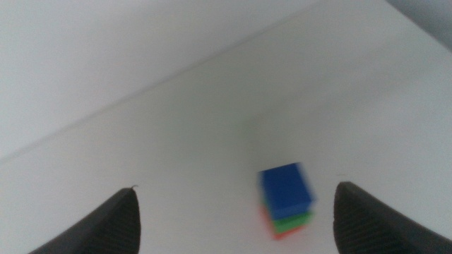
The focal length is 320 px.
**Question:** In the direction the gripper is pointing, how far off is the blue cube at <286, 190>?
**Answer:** 225 millimeters

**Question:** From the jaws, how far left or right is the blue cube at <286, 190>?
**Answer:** Right: 68 millimeters

